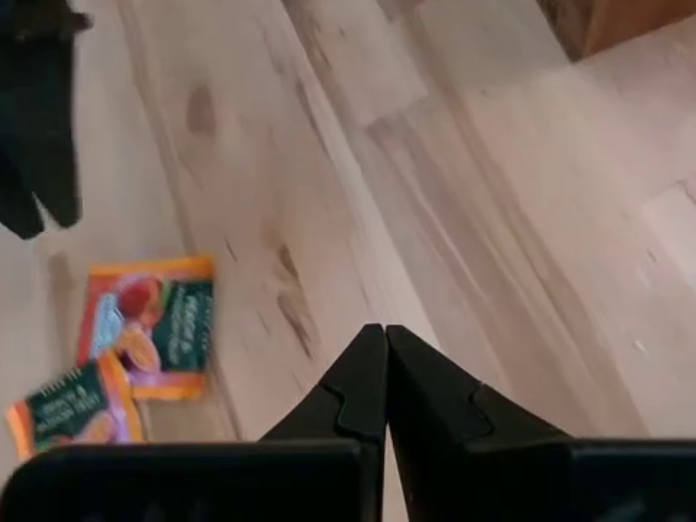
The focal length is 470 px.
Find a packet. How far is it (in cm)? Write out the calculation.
Location: (150, 297)
Opposite edges: (141, 398), (149, 263)
Apparent span = sqrt((149 - 141)^2 + (398 - 263)^2) = 135 px
Physical span: about 6.4 cm
Depth = focal length * physical span / apparent span = 470 * 6.4 / 135 = 22.3 cm
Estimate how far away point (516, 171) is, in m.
0.19
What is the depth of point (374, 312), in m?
0.19
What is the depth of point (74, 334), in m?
0.23
